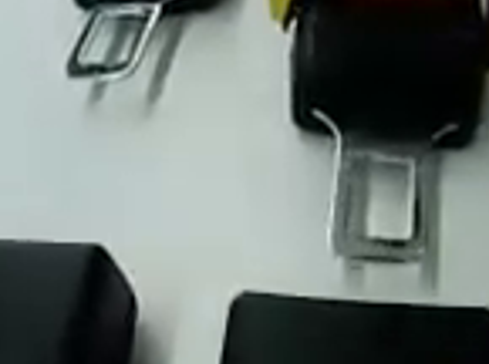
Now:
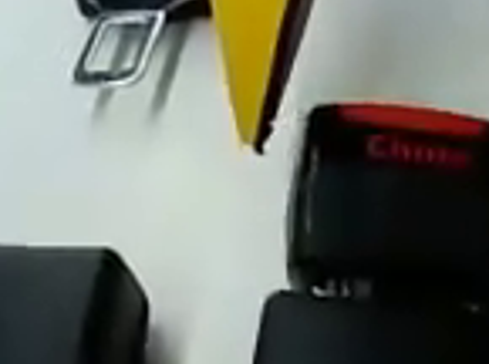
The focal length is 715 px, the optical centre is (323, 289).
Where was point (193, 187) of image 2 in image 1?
[187, 180]
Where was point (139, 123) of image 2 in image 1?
[133, 115]
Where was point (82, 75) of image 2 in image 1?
[76, 68]
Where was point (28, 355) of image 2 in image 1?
[11, 351]
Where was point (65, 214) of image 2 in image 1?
[54, 207]
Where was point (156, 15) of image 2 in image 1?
[153, 7]
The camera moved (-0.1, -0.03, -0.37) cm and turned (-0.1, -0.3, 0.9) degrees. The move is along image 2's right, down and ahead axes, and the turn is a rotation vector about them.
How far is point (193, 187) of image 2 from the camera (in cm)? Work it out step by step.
Match in image 1: (187, 180)
Lens distortion: small
Without the rotation = (187, 180) rotated by (0.1, 0.3, -0.9) degrees = (189, 181)
Parallax in y = 181 - 187 = -6 px, too small to triangulate
Depth ≈ 18.2 cm
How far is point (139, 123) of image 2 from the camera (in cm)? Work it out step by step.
Match in image 1: (133, 115)
Lens distortion: too large to triangulate
Depth ≈ 19.3 cm
